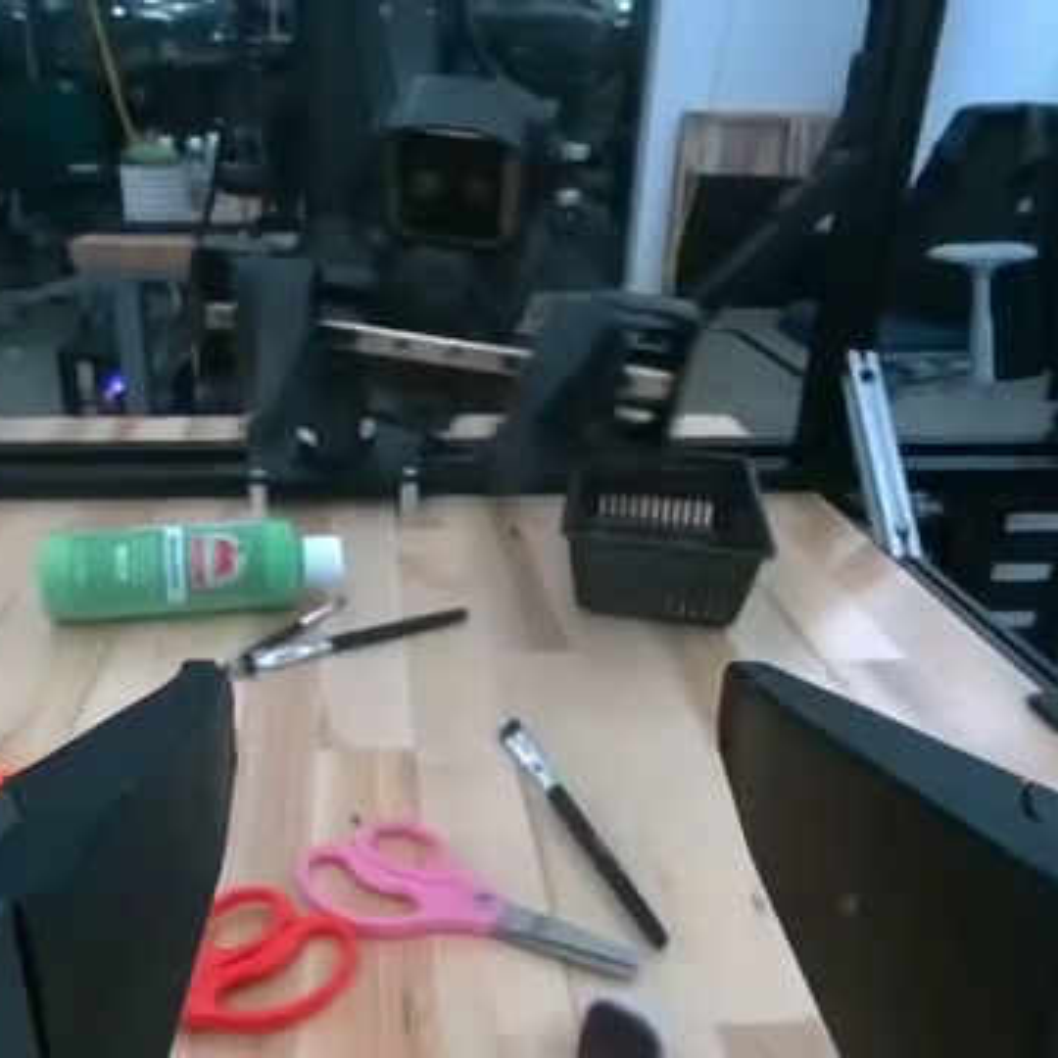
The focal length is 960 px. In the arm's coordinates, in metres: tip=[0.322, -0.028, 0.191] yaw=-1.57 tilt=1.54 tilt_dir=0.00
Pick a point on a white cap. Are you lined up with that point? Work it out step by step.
White cap: pixel (321, 548)
Spot straight below the gripper: below the image
Gap right in the image ~ -0.062 m
Gap up in the image ~ 0.403 m
Image right, in the arm's axes = (cos(yaw), sin(yaw)) = (cos(-1.57), sin(-1.57)) = (0.001, -1.000)
Image up, in the arm's axes = (-sin(yaw), cos(yaw)) = (1.000, 0.001)
Move = gap right * image right + gap up * image up = -0.062 * (0.001, -1.000) + 0.403 * (1.000, 0.001) = (0.403, 0.062) m
Goal = tip + move = (0.322, -0.028) + (0.403, 0.062) = (0.725, 0.034) m
Length of the move = sqrt(0.403**2 + 0.062**2) = 0.408 m
Lined up (within 0.02 m)? 0.408 >= 0.02, so no
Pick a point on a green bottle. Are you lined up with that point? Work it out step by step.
Green bottle: pixel (151, 571)
Spot straight below the gripper: below the image
Gap right in the image ~ -0.150 m
Gap up in the image ~ 0.369 m
Image right, in the arm's axes = (cos(yaw), sin(yaw)) = (cos(-1.57), sin(-1.57)) = (0.001, -1.000)
Image up, in the arm's axes = (-sin(yaw), cos(yaw)) = (1.000, 0.001)
Move = gap right * image right + gap up * image up = -0.150 * (0.001, -1.000) + 0.369 * (1.000, 0.001) = (0.369, 0.150) m
Goal = tip + move = (0.322, -0.028) + (0.369, 0.150) = (0.691, 0.122) m
Length of the move = sqrt(0.369**2 + 0.150**2) = 0.398 m
Lined up (within 0.02 m)? 0.398 >= 0.02, so no
